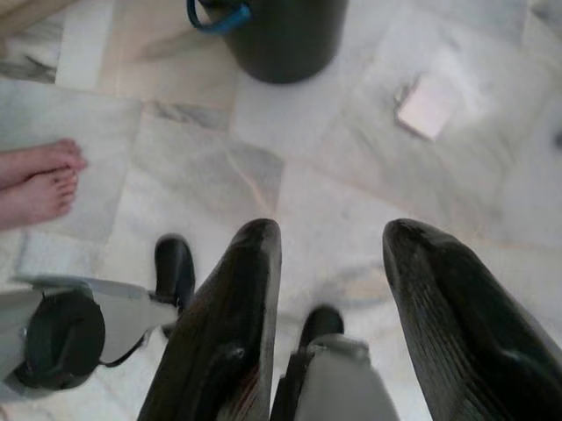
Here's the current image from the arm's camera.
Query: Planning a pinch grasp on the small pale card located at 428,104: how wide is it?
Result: 9.6 centimeters.
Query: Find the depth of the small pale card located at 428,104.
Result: 70.2 centimeters.
